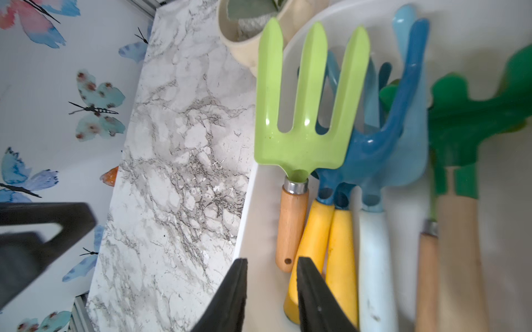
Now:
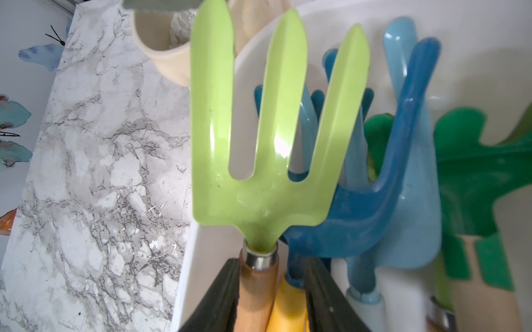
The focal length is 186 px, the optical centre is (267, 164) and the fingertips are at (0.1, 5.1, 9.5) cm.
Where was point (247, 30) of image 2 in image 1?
[296, 24]
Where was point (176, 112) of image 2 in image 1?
[234, 90]
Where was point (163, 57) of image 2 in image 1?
[239, 47]
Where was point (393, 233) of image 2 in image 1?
[394, 163]
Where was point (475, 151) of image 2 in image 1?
[470, 106]
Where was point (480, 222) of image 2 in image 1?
[464, 156]
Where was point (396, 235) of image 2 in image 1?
[396, 164]
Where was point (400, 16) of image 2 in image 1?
[405, 4]
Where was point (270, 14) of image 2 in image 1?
[311, 12]
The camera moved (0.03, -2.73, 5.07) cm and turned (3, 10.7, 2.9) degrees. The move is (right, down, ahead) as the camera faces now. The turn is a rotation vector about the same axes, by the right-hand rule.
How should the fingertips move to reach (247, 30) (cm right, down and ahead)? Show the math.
In image 1: (296, 24)
Lens distortion: small
Without the rotation = (296, 24) rotated by (-3, -10.7, -2.9) degrees = (254, 39)
Disparity in y = 39 - 30 = 9 px, too small to triangulate
Estimated depth ≈ 9.5 cm
Right of the camera ≈ -1.0 cm
Down from the camera ≈ -6.4 cm
From the fingertips = (right, down, depth) - fingertips = (-1.0, -6.4, 9.5) - (0.1, 5.1, 9.5) = (-1.1, -11.5, 0.0) cm
Between the fingers? no
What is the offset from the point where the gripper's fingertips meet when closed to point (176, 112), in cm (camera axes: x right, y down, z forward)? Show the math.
In image 1: (234, 90)
Lens distortion: small
Without the rotation = (234, 90) rotated by (-3, -10.7, -2.9) degrees = (194, 100)
Disparity in x = 194 - 176 = 18 px
Pixels from centre = 194 - 267 = -73 px
Depth = (focal length × move right - pixels from centre × move ahead) / disparity = (186 × 0.03 - (-73) × 5.07) / 18 = (5.58 - (-370.11)) / 18 = 375.69 / 18 = 20.9 cm
Right of the camera ≈ -10.2 cm
Down from the camera ≈ -5.5 cm
From the fingertips = (right, down, depth) - fingertips = (-10.2, -5.5, 20.9) - (0.1, 5.1, 9.5) = (-10.3, -10.6, 11.4) cm
Between the fingers? no
